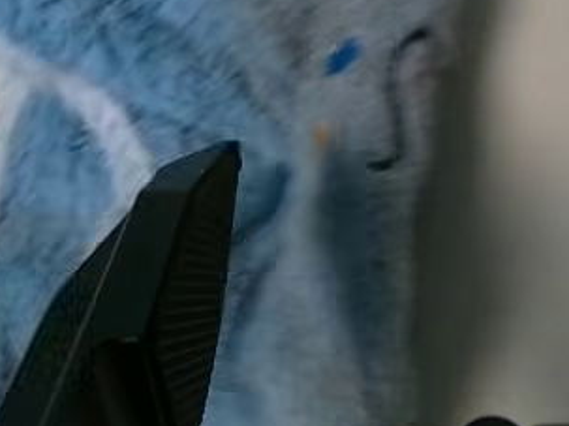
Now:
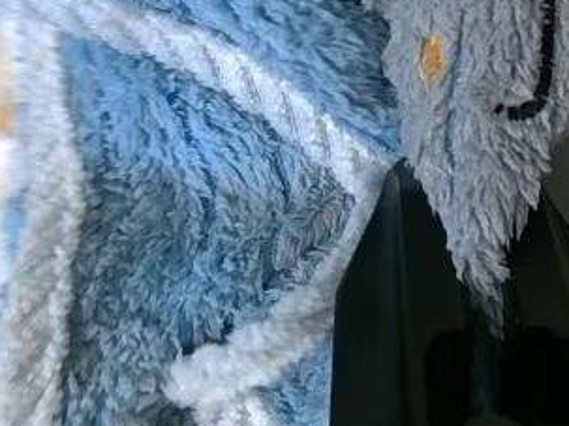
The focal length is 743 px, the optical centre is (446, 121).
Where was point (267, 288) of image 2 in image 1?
out of view
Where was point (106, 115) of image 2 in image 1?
moved
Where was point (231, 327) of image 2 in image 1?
out of view
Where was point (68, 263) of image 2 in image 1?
moved
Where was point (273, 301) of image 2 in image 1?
out of view
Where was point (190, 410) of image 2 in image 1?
out of view
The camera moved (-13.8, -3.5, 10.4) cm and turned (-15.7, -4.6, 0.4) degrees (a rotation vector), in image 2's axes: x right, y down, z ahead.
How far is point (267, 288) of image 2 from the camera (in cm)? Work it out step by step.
Same point in image 1: out of view, so can't triangulate
Estimated depth: about 12.1 cm
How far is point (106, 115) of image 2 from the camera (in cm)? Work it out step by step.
Same point in image 1: it moved, so can't triangulate
Estimated depth: about 11.8 cm
